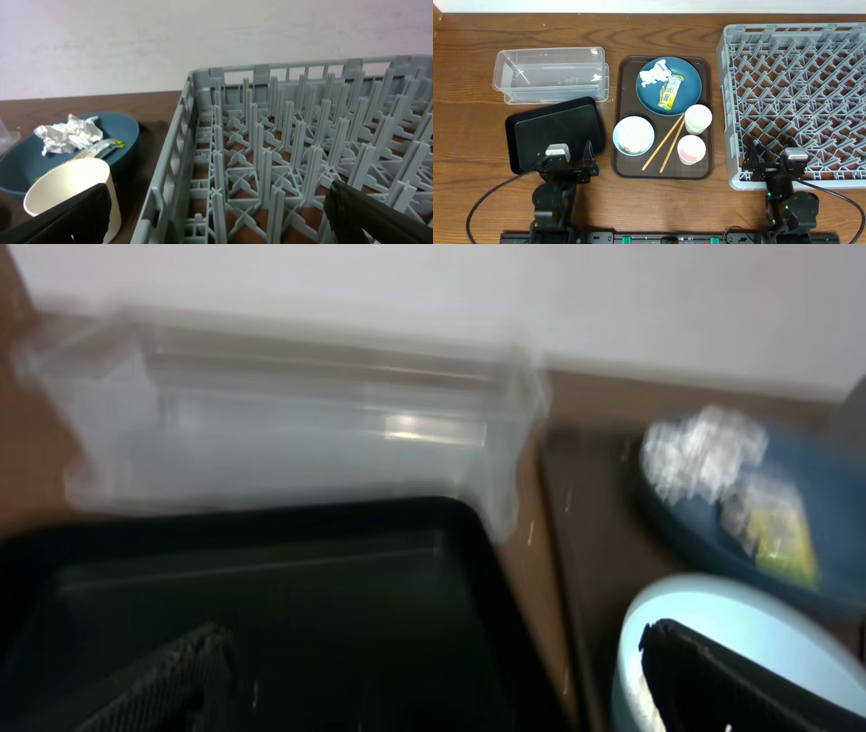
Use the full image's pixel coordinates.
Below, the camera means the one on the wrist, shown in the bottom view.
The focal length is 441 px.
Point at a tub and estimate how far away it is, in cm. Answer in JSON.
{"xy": [299, 415], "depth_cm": 29.0}
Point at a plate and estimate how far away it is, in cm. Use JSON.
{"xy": [812, 515], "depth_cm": 36.4}
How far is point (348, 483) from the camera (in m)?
0.317
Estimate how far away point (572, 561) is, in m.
0.313
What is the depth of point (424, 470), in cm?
32.2
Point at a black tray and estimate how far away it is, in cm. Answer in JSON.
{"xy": [271, 598], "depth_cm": 26.5}
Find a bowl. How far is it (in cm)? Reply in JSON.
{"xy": [756, 629], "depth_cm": 23.4}
